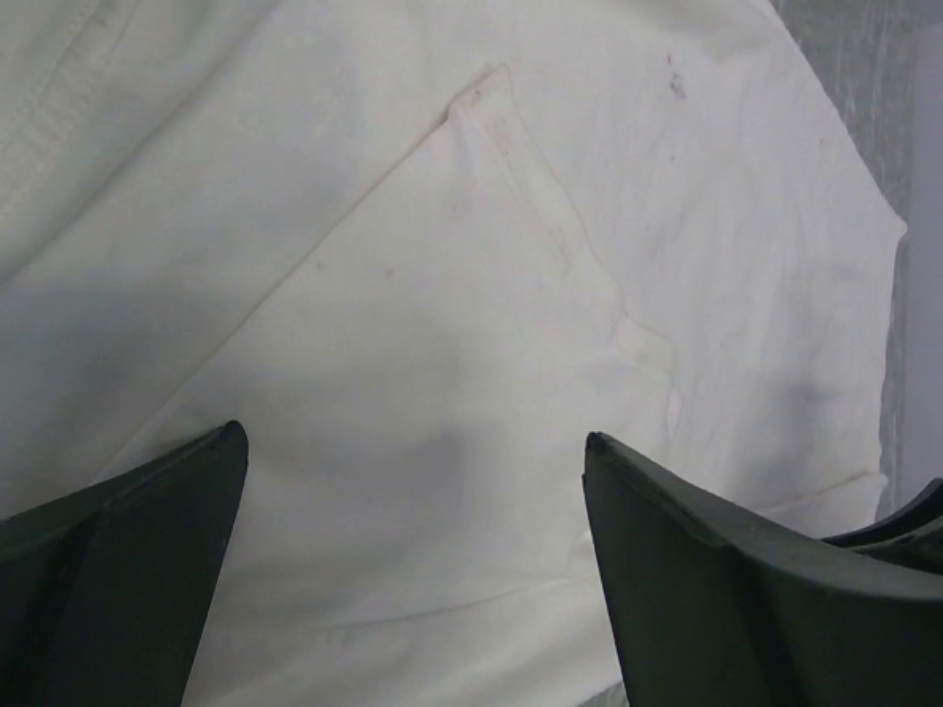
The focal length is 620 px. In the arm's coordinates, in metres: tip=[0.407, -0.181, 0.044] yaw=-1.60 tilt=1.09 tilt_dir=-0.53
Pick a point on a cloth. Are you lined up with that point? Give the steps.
Cloth: at (124, 259)
Going straight down, the gripper lands at: (336, 434)
Gap right in the picture ≈ -0.056 m
Gap up in the picture ≈ 0.041 m
Picture right, in the arm's axes = (cos(yaw), sin(yaw)) = (cos(-1.60), sin(-1.60)) = (-0.029, -1.000)
Picture up, in the arm's axes = (-sin(yaw), cos(yaw)) = (1.000, -0.029)
Move = gap right * picture right + gap up * picture up = -0.056 * (-0.029, -1.000) + 0.041 * (1.000, -0.029) = (0.043, 0.055) m
Goal = tip + move = (0.407, -0.181) + (0.043, 0.055) = (0.450, -0.126) m
Length of the move = sqrt(0.043^2 + 0.055^2) = 0.070 m
Lined up (within 0.02 m)? 0.070 >= 0.02, so no
